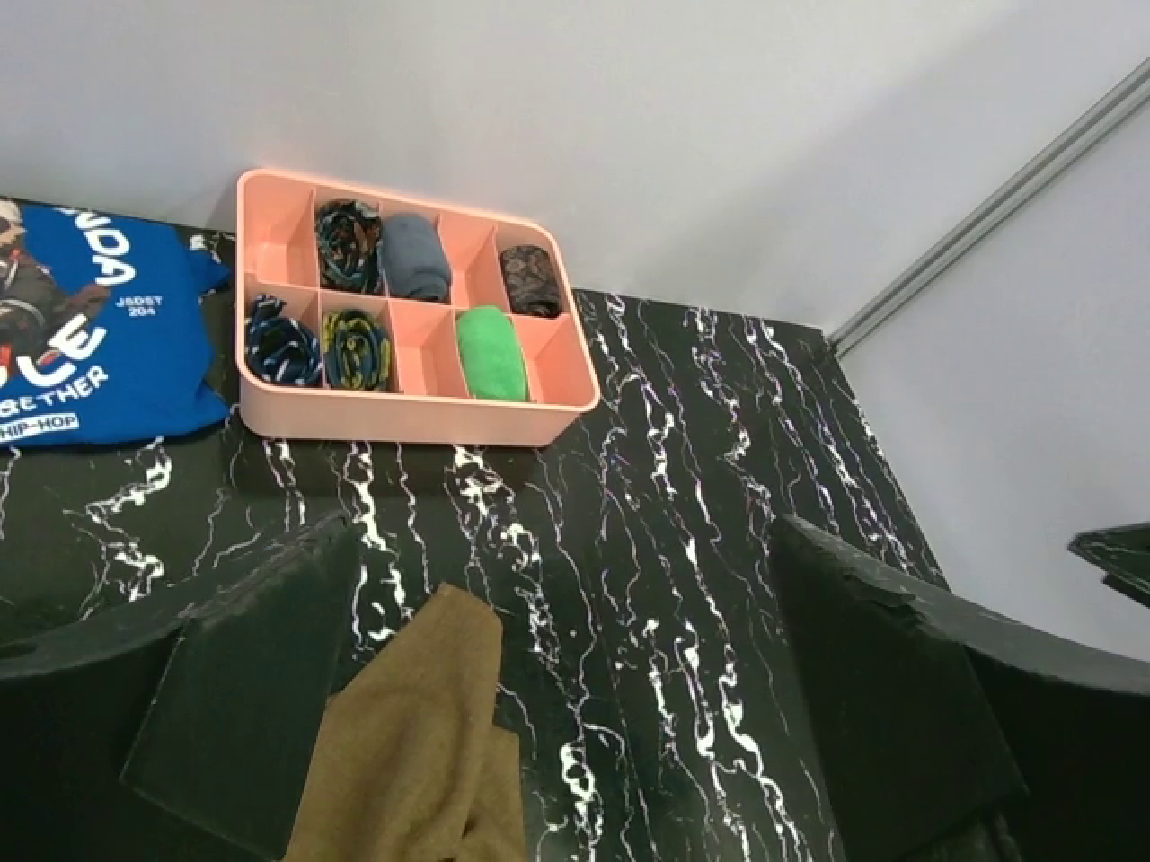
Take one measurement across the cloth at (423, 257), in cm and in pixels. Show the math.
Actual size ≈ 5.8 cm
Edge pixels: (381, 257), (446, 257)
Apparent size = 446 - 381 = 65 px
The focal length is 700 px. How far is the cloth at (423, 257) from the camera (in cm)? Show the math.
Distance = focal length × actual size / apparent size = 700 × 5.8 / 65 = 62.5 cm
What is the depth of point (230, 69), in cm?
52.1
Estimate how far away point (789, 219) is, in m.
0.826
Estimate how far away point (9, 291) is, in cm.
50.7
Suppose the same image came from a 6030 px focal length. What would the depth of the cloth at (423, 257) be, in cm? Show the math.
Distance = focal length × actual size / apparent size = 6030 × 5.8 / 65 = 538.1 cm
